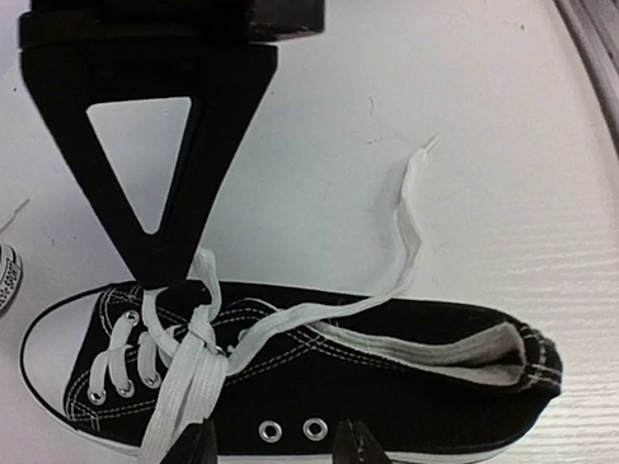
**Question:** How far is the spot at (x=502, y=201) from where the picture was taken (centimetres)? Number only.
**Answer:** 20.8

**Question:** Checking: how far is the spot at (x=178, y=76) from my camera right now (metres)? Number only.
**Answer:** 0.101

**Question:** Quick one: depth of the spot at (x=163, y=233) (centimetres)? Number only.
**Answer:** 12.7

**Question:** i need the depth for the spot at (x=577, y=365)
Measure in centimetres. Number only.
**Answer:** 15.9

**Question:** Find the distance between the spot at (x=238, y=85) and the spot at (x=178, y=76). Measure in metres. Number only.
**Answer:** 0.016

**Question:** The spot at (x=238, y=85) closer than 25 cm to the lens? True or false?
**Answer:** True.

